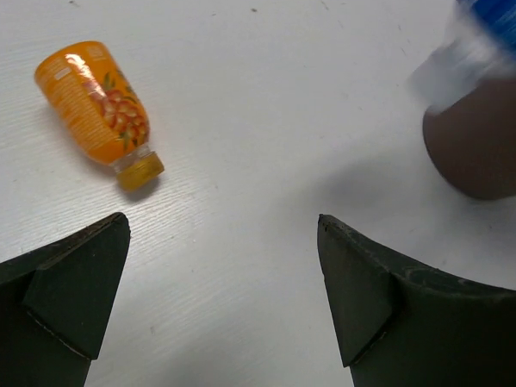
The bottle located at x=80, y=80 lies ahead of the gripper tips, along the gripper axis, by 13 cm.
Measured against the claw, the bottle located at x=80, y=80 lies left.
